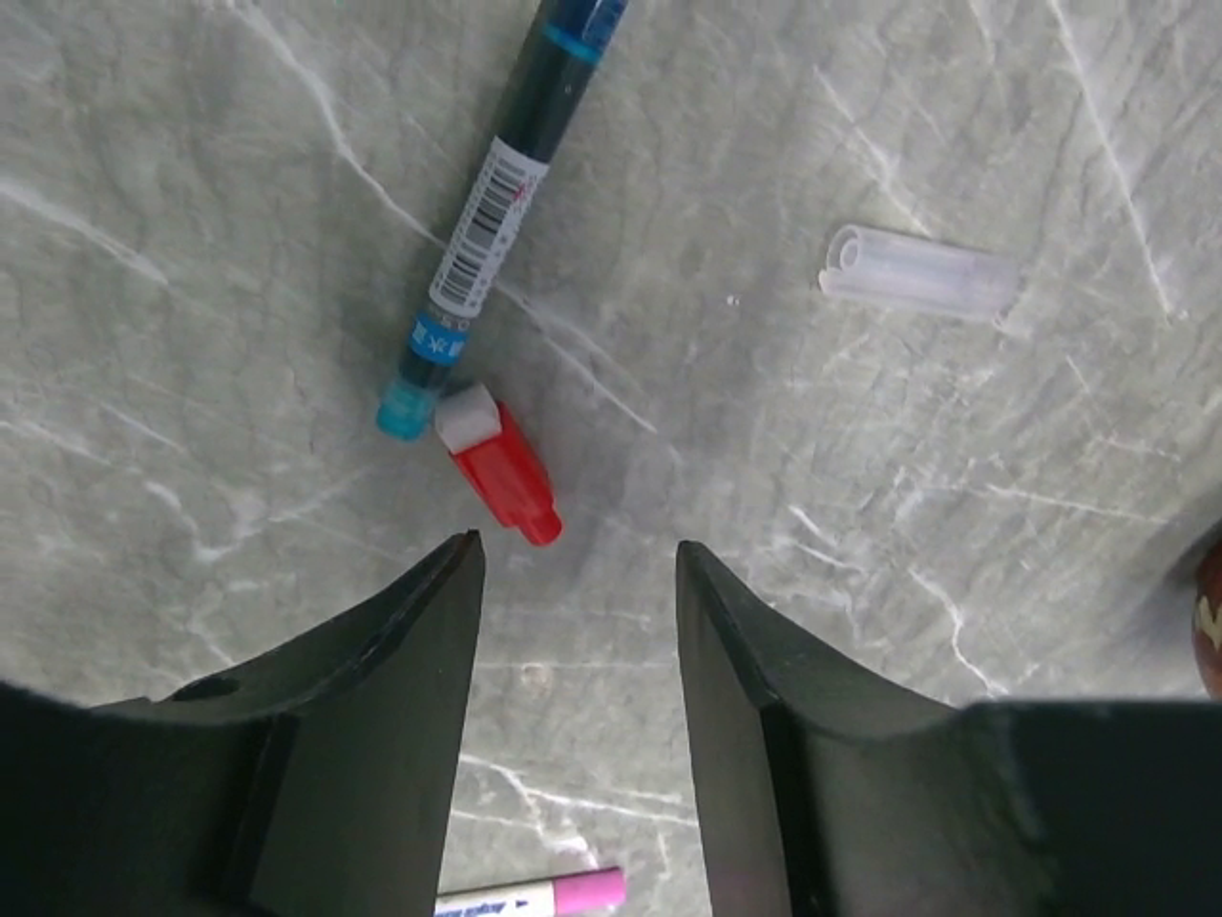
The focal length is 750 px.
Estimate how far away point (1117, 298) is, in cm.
17.4
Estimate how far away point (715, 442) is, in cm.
17.5
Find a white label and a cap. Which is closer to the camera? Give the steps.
White label: at (506, 182), depth ≈ 12.0 cm
Cap: at (478, 428), depth ≈ 14.7 cm
Compare the depths: 12.0 < 14.7
Closer: white label
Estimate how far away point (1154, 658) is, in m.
0.300
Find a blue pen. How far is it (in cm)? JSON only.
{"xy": [569, 33], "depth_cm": 10.9}
